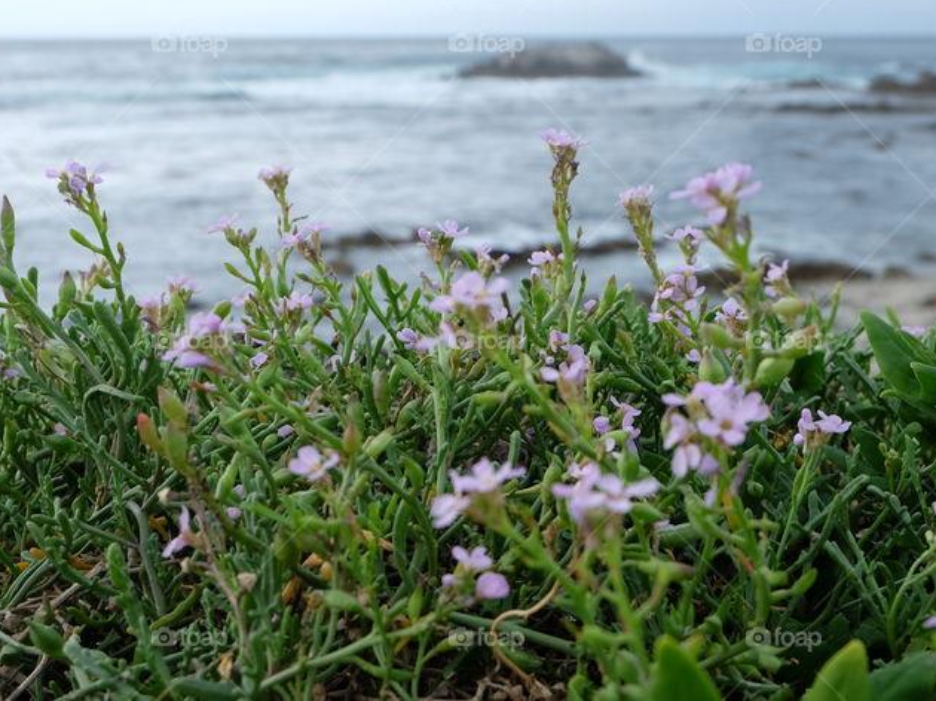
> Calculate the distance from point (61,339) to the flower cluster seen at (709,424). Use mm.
252
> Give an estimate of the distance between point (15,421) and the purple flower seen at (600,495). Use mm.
266
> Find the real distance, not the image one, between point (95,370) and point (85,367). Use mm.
11
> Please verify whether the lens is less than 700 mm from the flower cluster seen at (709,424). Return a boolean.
true
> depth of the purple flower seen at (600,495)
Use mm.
346
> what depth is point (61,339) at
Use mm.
500
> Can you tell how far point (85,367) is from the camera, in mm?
504
